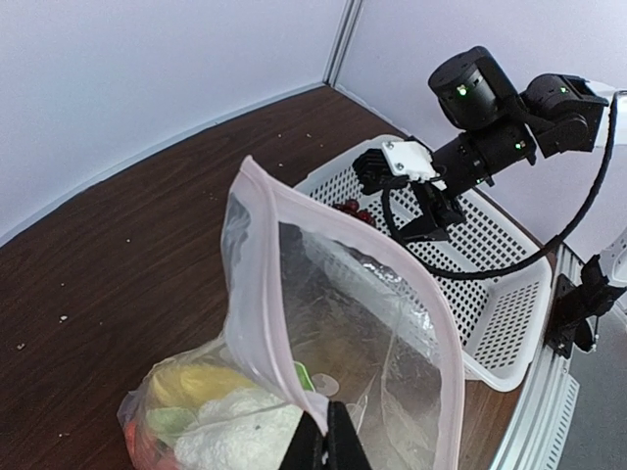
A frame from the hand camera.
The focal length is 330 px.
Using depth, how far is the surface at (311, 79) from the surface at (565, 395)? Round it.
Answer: 88 centimeters
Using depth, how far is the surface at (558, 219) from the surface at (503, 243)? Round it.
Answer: 32 centimeters
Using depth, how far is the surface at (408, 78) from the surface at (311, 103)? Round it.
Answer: 24 centimeters
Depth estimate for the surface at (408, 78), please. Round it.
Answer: 69 centimeters
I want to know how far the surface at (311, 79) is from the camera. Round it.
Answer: 76 centimeters
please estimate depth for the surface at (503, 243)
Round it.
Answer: 47 centimeters
